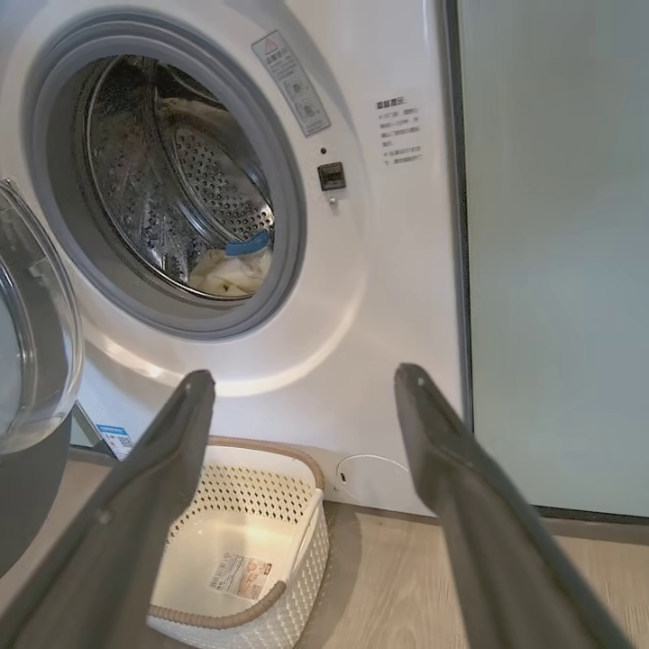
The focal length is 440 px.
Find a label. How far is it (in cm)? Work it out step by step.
Pixel: (273, 50)
Opposite edges: (264, 37), (321, 130)
Size in the image = sqrt((321 - 264)^2 + (130 - 37)^2) = 109 px
True size ≈ 8.0 cm
Depth = focal length * true size / size in the image = 440 * 8.0 / 109 = 32.3 cm
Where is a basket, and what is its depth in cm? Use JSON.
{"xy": [245, 555], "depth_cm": 61.8}
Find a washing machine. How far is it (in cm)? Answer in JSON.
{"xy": [213, 133], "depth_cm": 70.9}
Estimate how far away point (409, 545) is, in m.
0.582
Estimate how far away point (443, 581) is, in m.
0.536
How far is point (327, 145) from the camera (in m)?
0.365
